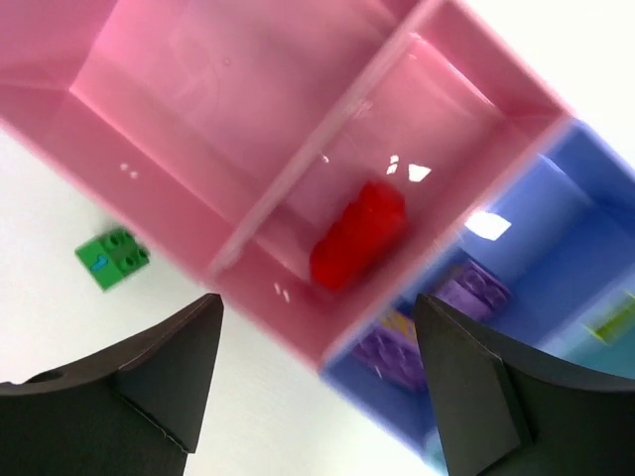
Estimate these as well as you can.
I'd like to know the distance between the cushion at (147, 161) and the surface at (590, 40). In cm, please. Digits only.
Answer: not in this picture
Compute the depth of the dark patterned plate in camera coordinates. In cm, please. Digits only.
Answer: no dark patterned plate in view
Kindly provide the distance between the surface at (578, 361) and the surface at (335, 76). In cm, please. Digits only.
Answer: 23.9
